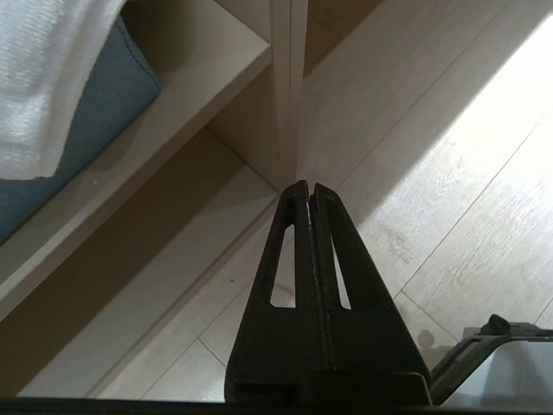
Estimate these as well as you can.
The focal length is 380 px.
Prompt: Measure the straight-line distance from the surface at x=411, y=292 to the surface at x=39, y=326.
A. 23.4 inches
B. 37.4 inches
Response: A. 23.4 inches

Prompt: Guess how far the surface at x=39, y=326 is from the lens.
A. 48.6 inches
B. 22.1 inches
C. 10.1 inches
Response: B. 22.1 inches

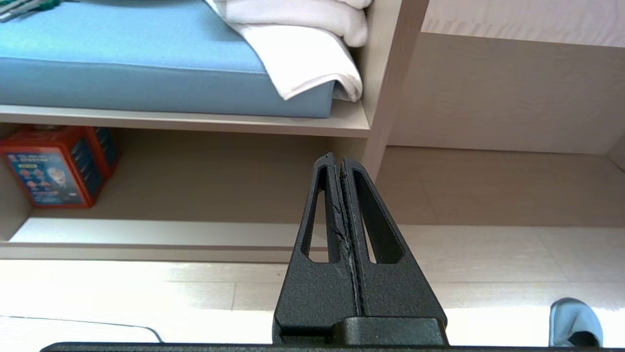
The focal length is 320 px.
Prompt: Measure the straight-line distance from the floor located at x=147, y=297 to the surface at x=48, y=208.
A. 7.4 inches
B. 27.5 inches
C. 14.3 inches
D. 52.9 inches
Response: C. 14.3 inches

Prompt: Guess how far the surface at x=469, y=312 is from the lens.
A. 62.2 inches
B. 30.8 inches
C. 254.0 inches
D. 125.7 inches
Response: B. 30.8 inches

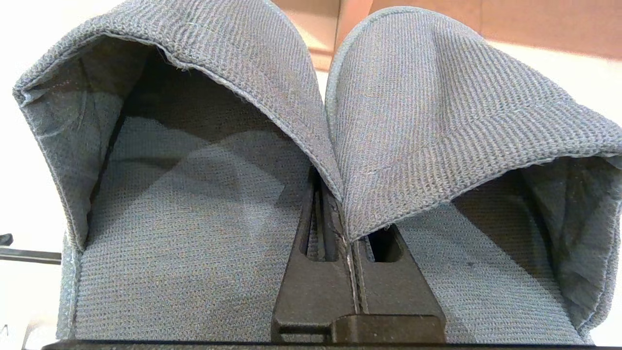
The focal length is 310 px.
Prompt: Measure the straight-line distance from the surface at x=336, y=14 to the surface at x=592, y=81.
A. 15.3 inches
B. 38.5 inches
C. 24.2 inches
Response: C. 24.2 inches

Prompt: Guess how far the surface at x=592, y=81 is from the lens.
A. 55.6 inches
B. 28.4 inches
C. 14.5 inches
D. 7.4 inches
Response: B. 28.4 inches

